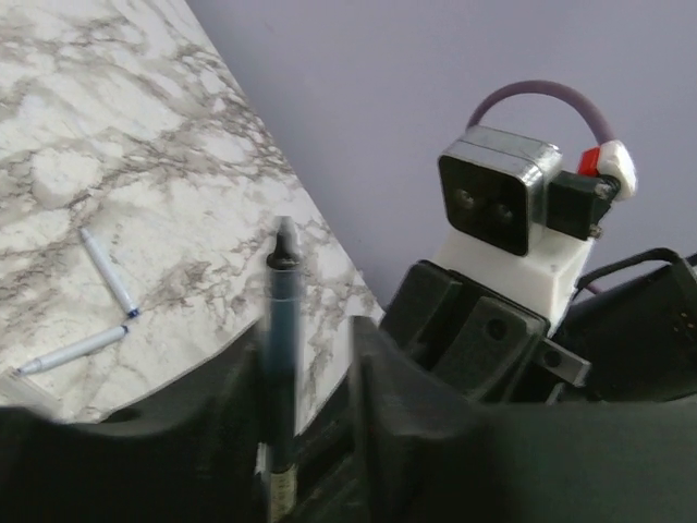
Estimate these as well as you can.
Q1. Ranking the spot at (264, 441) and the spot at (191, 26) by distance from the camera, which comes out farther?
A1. The spot at (191, 26)

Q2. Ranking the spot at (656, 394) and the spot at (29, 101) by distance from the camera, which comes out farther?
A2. The spot at (29, 101)

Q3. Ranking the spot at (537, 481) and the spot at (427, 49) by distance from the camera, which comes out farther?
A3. The spot at (427, 49)

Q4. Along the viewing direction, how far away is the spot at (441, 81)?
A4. Approx. 67.4 cm

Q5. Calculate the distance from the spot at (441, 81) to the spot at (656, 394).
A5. Approx. 56.1 cm

